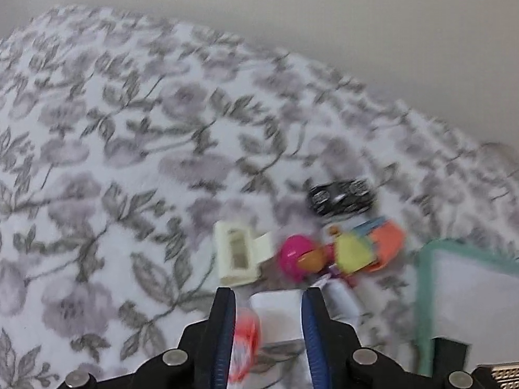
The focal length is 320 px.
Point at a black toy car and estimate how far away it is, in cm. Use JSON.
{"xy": [340, 196], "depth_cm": 31.8}
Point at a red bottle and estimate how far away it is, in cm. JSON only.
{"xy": [244, 350], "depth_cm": 23.3}
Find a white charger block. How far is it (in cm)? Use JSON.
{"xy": [277, 316], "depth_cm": 24.5}
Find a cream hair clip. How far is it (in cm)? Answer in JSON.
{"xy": [238, 253], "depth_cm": 26.8}
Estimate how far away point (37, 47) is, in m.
0.422
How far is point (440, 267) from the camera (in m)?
0.317
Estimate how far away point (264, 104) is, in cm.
40.3
